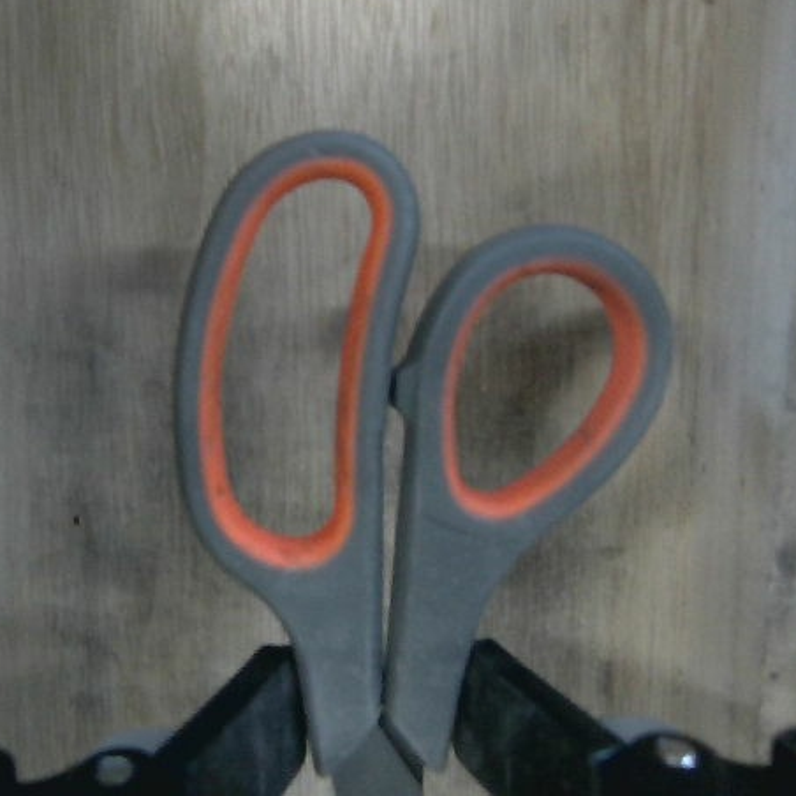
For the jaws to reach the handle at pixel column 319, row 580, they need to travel 1.1 cm to the left, 2.6 cm up and 2.2 cm back.
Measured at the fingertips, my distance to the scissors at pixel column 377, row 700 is 1.9 cm.
